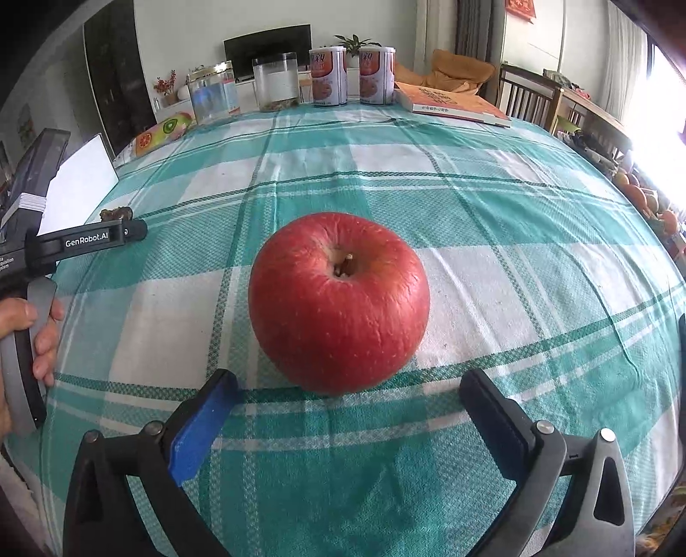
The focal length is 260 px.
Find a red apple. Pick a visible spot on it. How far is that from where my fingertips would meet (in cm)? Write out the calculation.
Where the fingertips would meet: at (349, 367), depth ≈ 12.9 cm
Red apple: at (339, 291), depth ≈ 7.3 cm
Ahead = object depth - fingertip depth = 7.3 - 12.9 = -5.6 cm
Right of the fingertips ≈ -0.3 cm
Down from the fingertips ≈ -3.8 cm
Straight-line distance = √(ahead² + right² + down²) = √((-5.6)² + (-0.3)² + (-3.8)²) = 6.8 cm
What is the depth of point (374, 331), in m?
0.072
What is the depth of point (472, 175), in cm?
22.1
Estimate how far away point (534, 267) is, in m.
0.148
